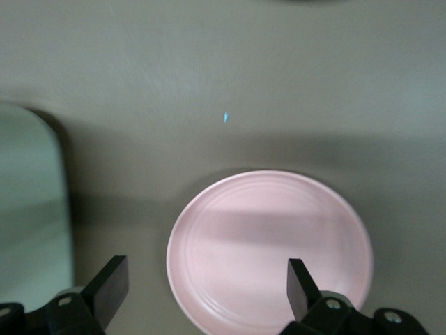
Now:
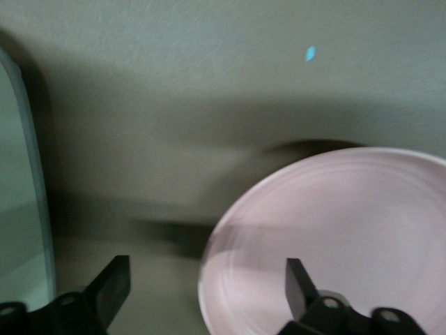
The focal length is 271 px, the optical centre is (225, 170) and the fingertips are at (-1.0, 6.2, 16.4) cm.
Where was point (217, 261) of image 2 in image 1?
[180, 240]
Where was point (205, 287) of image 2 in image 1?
[171, 258]
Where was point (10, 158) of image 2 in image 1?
[44, 178]
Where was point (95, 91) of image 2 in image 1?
[102, 143]
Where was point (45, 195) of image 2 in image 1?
[68, 196]
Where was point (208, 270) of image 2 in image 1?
[173, 246]
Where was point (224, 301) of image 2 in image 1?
[185, 268]
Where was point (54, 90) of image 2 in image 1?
[77, 143]
